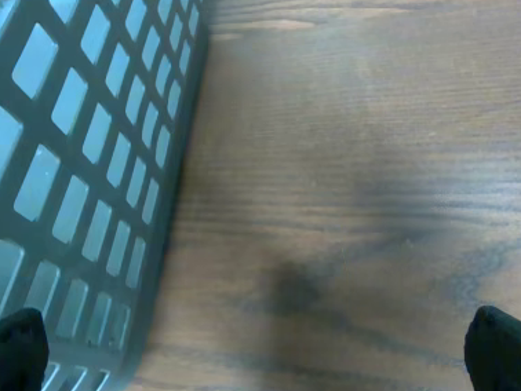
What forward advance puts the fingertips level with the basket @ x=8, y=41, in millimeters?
70
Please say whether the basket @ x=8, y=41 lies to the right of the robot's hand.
Nope.
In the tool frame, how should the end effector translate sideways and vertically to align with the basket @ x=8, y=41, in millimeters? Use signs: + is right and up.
[-75, 48]
